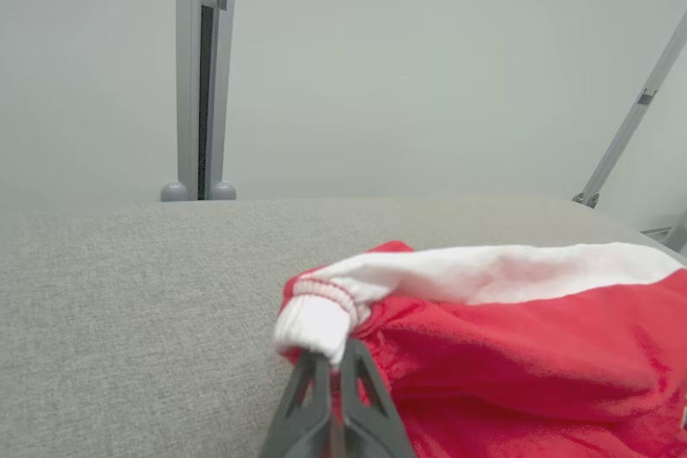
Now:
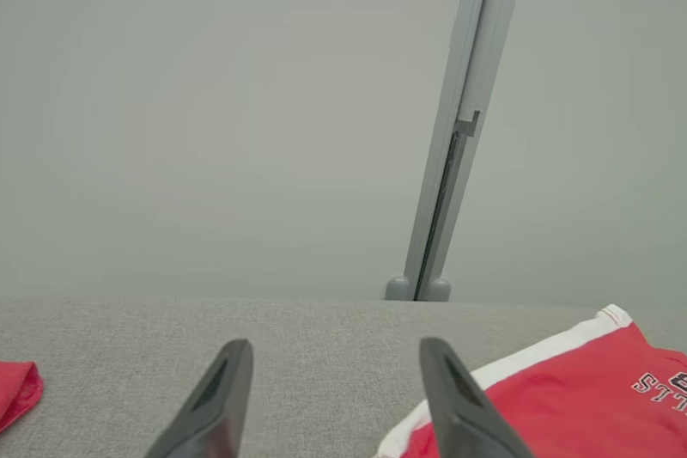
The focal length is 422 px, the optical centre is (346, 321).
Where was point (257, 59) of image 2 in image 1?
out of view
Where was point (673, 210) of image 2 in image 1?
[441, 100]
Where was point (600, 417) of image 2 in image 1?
hidden
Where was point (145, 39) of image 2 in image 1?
out of view
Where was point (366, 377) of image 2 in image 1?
[41, 290]
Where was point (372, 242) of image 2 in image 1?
[129, 141]
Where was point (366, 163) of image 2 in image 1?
[95, 37]
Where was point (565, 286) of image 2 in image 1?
[353, 183]
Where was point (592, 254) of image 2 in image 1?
[373, 148]
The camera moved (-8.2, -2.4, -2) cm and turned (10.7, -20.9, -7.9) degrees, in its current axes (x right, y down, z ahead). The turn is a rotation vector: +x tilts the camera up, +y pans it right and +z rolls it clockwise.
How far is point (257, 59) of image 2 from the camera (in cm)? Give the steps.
In image 1: out of view, so can't triangulate
Estimated depth ≈ 52.5 cm
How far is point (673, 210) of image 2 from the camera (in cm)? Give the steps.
In image 1: (441, 100)
Lens distortion: too large to triangulate
Estimated depth ≈ 70.9 cm
